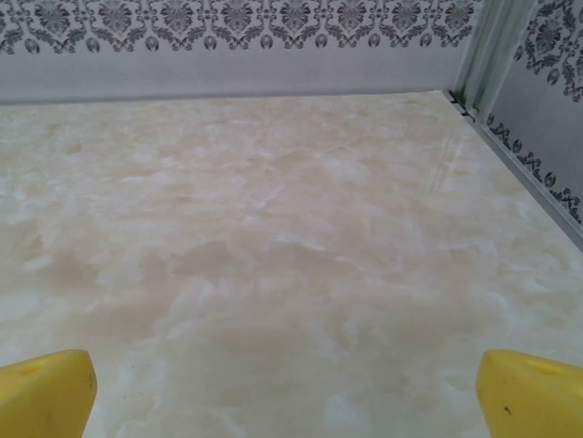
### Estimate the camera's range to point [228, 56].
415 mm

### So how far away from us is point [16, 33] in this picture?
374 mm

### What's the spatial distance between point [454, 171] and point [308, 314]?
190 mm

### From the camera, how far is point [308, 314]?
219 mm

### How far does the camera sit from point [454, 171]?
327 mm

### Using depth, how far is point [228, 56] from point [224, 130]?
112 mm

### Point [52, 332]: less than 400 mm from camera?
yes

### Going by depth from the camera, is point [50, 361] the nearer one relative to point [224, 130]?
yes

